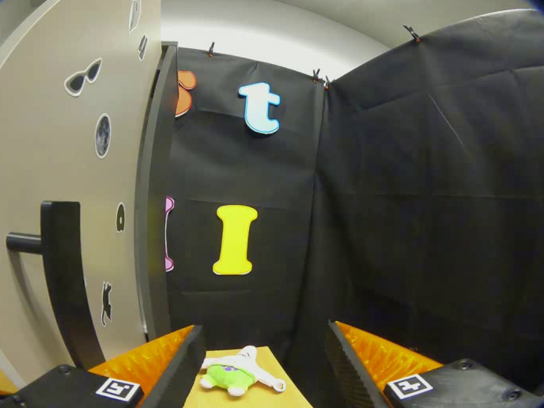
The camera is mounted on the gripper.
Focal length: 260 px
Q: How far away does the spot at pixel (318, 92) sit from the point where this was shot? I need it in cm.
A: 122.2cm.
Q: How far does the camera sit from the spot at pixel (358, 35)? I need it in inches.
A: 60.9in.
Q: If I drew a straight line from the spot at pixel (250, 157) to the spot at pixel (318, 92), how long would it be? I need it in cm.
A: 59.3cm.
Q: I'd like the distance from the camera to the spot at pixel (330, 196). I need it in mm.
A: 1113mm.
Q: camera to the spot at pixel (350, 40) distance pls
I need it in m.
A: 1.475m.
